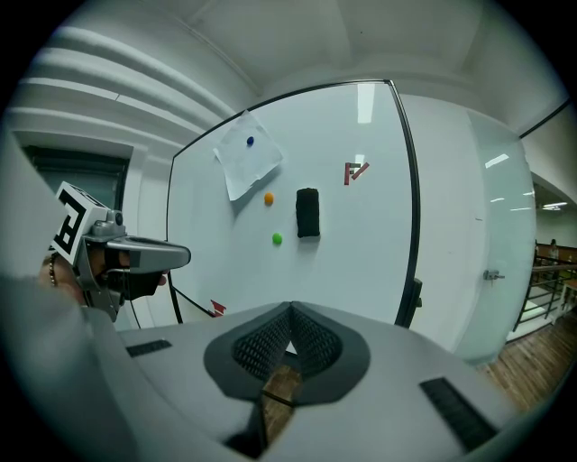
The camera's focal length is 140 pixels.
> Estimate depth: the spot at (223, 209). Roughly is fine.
The camera is 18 inches from the spot at (223, 209).
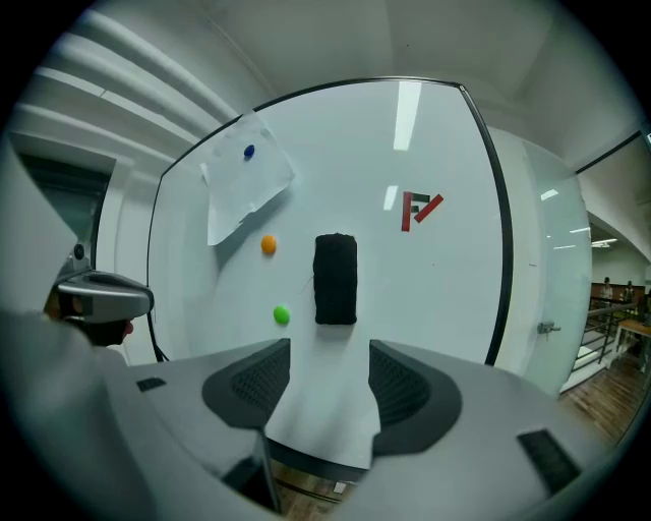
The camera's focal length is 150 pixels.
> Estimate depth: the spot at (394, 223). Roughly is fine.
The camera is 8 inches from the spot at (394, 223).
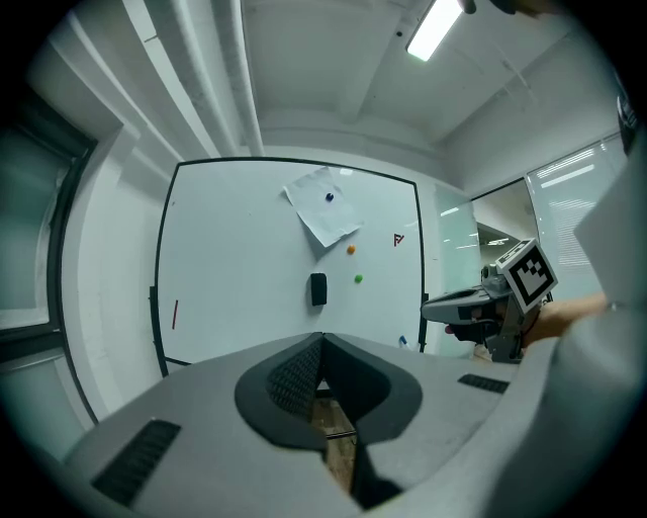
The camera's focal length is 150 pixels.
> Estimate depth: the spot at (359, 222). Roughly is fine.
The camera is 24 inches from the spot at (359, 222).
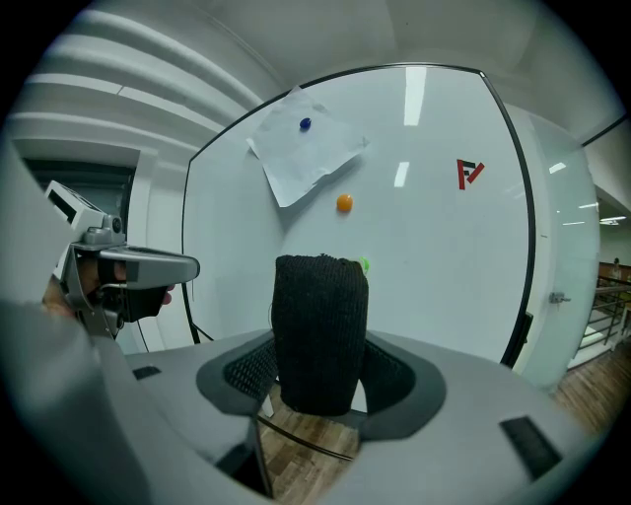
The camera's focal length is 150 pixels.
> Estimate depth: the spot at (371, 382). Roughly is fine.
The camera is 3 inches from the spot at (371, 382).
